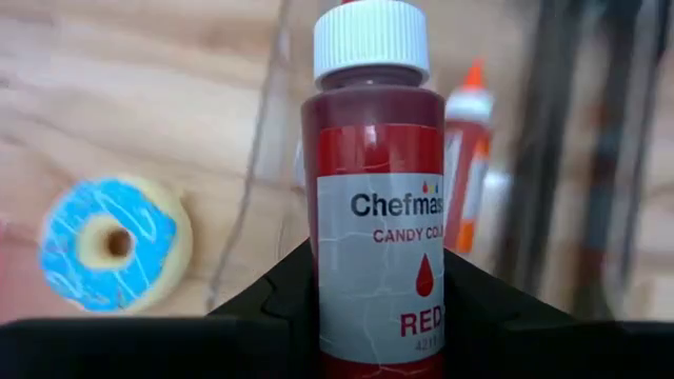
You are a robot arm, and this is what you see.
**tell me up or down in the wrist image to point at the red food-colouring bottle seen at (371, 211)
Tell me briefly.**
Up, in its own frame.

